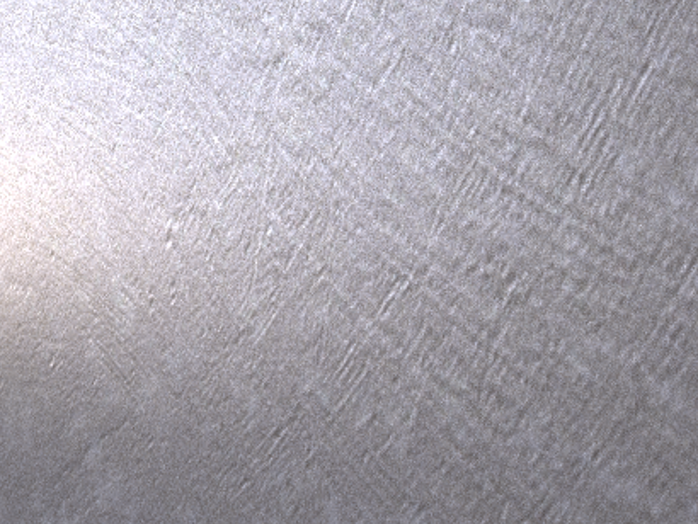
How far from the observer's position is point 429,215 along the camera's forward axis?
17.8 inches

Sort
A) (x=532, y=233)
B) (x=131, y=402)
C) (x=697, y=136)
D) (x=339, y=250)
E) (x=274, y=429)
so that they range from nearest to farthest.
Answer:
1. (x=697, y=136)
2. (x=532, y=233)
3. (x=339, y=250)
4. (x=274, y=429)
5. (x=131, y=402)

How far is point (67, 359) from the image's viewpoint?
714mm

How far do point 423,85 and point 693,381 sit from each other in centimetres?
15

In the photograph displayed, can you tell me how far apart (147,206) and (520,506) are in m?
0.28

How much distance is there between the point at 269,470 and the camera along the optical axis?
21.1 inches

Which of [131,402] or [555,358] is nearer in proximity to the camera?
[555,358]

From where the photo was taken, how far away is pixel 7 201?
80 cm

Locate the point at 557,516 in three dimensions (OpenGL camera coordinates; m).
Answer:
(0.05, -0.07, -0.40)

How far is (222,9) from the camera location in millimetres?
584

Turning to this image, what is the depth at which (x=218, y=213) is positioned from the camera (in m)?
0.58

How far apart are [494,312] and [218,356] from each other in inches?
7.0

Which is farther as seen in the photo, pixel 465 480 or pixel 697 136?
pixel 465 480

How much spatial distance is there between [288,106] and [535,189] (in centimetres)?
15

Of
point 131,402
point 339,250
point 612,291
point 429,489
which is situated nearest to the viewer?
point 612,291

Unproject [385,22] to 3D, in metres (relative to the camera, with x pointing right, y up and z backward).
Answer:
(0.01, 0.08, -0.48)

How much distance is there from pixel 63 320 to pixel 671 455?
1.37ft

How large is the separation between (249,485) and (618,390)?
207 mm

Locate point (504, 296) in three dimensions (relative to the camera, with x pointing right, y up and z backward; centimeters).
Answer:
(4, -1, -42)

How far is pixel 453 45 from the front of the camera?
443 millimetres

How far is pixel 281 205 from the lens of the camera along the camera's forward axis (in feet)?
1.76

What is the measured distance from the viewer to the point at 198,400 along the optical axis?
0.59 m

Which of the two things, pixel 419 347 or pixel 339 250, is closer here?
pixel 419 347
